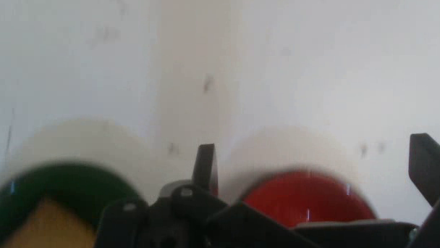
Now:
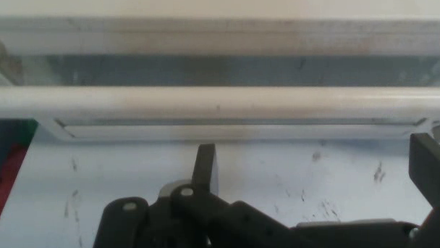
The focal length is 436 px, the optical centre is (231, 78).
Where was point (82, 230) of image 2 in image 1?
out of view
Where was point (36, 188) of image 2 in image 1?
out of view
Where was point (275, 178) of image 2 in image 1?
out of view
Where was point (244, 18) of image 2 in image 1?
out of view
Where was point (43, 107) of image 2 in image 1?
out of view
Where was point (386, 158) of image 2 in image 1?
out of view
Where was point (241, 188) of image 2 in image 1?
out of view
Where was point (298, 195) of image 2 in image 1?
out of view
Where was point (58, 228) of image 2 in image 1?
out of view
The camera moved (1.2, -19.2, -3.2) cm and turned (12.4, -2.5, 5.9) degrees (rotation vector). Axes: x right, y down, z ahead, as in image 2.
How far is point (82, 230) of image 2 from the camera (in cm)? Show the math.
Match in image 1: out of view, so can't triangulate
Depth ≈ 50.7 cm
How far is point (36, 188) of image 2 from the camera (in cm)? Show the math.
Match in image 1: out of view, so can't triangulate
Depth ≈ 52.2 cm
